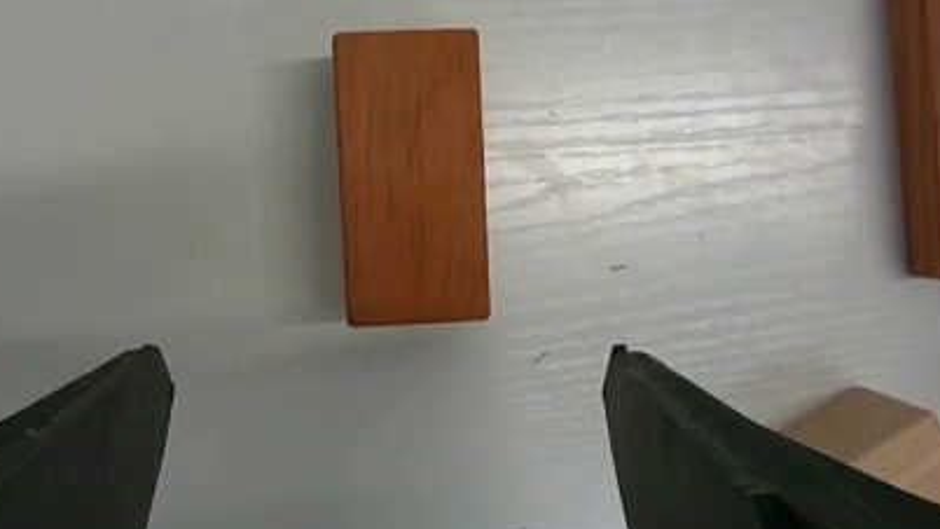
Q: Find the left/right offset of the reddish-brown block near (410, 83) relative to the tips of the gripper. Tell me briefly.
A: Should be 0.5 cm to the right.
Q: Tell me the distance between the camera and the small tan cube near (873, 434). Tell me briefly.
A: 20.2 cm from the camera.
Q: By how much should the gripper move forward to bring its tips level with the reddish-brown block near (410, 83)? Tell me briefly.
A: 6.4 cm forward.
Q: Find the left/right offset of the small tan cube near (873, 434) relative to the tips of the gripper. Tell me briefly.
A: My estimate is 10.7 cm to the right.
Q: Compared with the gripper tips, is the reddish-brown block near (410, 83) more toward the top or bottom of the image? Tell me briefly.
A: The reddish-brown block near (410, 83) is closer to the top edge than the gripper tips.
